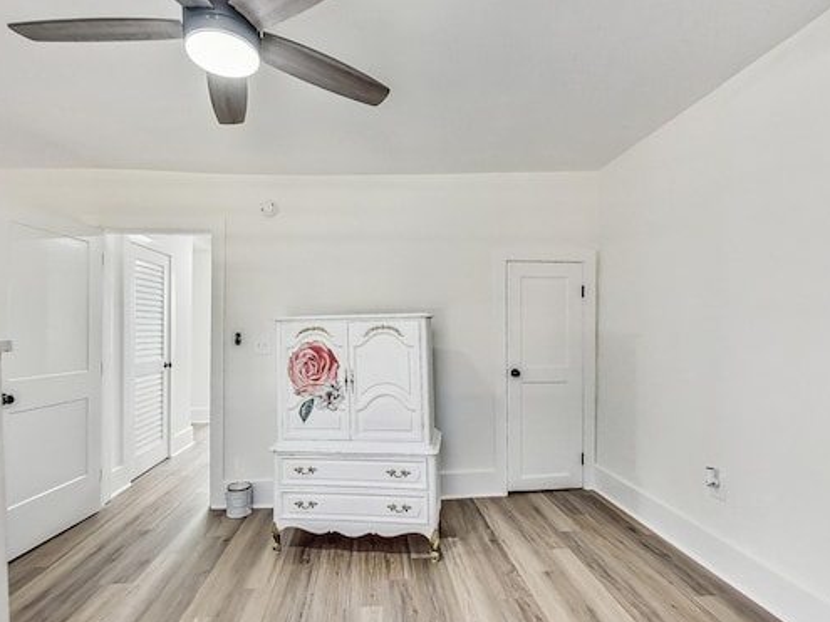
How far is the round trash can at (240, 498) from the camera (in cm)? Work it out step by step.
Edge pixels: (239, 481), (239, 519)
Real span ≈ 25.2 cm
Apparent span = 519 - 481 = 38 px
Focal length ≈ 420 px
Depth = focal length · real span / apparent span = 420 · 25.2 / 38 = 278.5 cm
